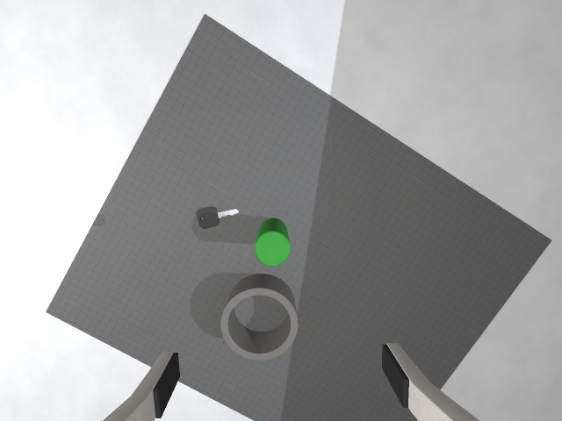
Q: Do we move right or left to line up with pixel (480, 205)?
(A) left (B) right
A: (B)
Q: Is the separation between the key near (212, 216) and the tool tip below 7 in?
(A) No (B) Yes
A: (A)
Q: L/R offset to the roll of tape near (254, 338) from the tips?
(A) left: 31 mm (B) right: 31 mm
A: (A)
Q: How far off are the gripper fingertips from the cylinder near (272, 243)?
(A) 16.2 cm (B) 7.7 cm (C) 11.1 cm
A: (A)
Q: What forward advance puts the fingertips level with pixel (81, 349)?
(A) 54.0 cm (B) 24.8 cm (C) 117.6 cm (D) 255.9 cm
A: (B)
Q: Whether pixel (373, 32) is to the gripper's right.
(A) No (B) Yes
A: (B)
